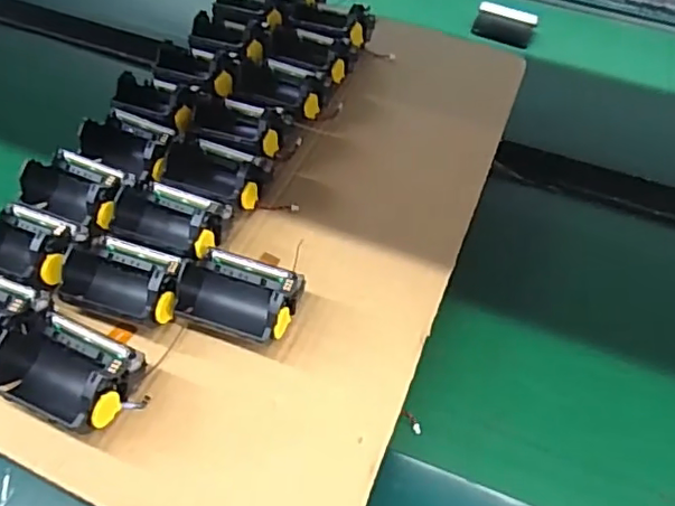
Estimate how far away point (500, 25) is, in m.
0.726
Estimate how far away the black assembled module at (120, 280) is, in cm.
39.5
